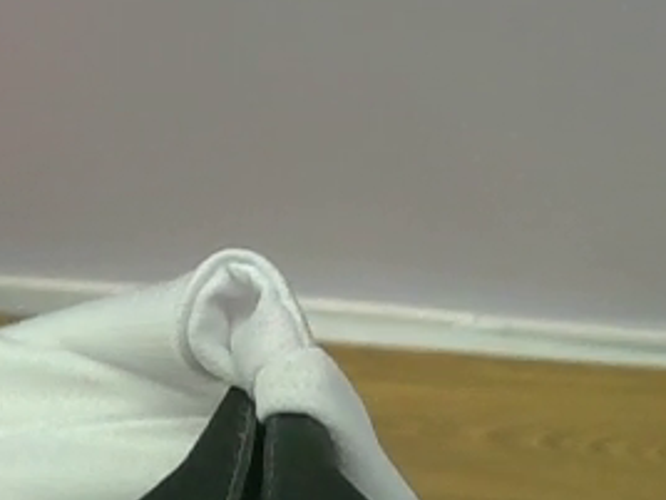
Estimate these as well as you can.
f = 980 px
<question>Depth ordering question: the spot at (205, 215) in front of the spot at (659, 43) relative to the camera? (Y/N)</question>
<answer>N</answer>
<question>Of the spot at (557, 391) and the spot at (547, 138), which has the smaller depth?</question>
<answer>The spot at (547, 138)</answer>
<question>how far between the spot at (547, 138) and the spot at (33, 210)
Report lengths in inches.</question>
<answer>15.3 inches</answer>
